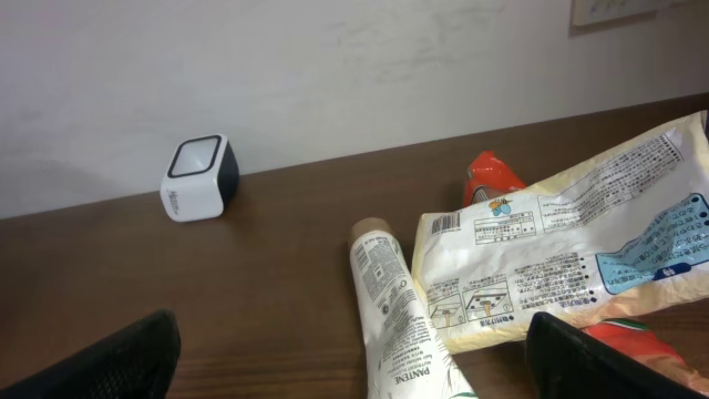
what depth is pixel x=237, y=105 at
(Unit: inches) No need to be exact. Write numbers in words.
Answer:
Twenty-three inches
what depth is pixel x=449, y=251 at
(Unit: inches) No need to be exact. Write numbers in words.
Answer:
Eleven inches
what depth is pixel x=537, y=244 at
(Unit: inches) No need to be exact. Write numbers in words.
Answer:
Nine inches
what depth is pixel x=702, y=194 at
(Unit: inches) No need to be exact. Write numbers in words.
Answer:
Seven inches
what depth is pixel x=363, y=300 at
(Unit: inches) No need to be exact. Write numbers in words.
Answer:
Eleven inches
what depth is pixel x=207, y=198 at
(Unit: inches) No need to be exact. Write numbers in words.
Answer:
Twenty inches
How far is pixel x=130, y=340 from where the picture was taken (inches)? No need to be exact. Write numbers in words.
Answer:
Three inches
